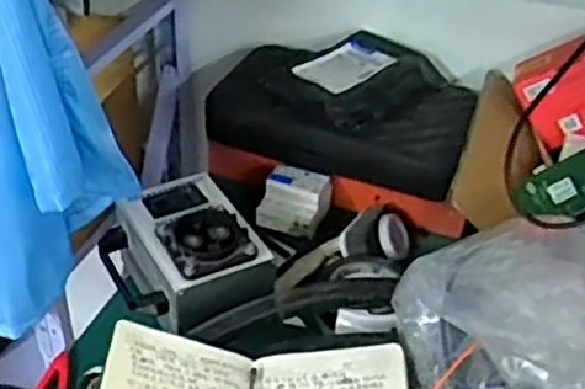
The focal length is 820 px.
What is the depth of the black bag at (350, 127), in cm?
105.1
